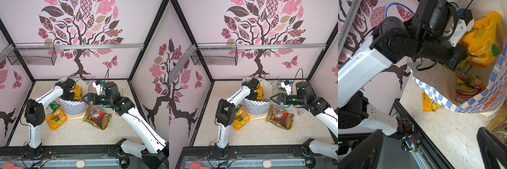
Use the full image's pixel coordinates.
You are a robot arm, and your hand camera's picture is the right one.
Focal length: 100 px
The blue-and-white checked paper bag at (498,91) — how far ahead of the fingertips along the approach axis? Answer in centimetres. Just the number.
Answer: 8.5
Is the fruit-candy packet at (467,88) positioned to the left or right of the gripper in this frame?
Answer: right
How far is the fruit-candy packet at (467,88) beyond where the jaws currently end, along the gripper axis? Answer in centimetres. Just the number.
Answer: 25.8
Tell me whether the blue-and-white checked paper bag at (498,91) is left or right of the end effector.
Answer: right
